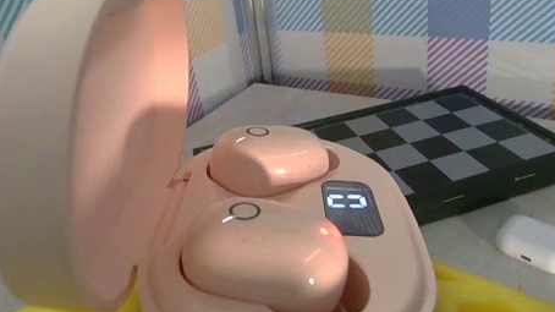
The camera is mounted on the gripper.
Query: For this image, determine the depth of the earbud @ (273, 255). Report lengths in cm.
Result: approximately 5.8 centimeters
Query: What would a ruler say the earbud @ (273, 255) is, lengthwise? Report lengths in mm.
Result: approximately 21 millimeters
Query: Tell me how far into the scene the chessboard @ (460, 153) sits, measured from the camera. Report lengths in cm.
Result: approximately 48.0 centimeters
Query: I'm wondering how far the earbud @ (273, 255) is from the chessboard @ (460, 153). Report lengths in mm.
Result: approximately 459 millimeters
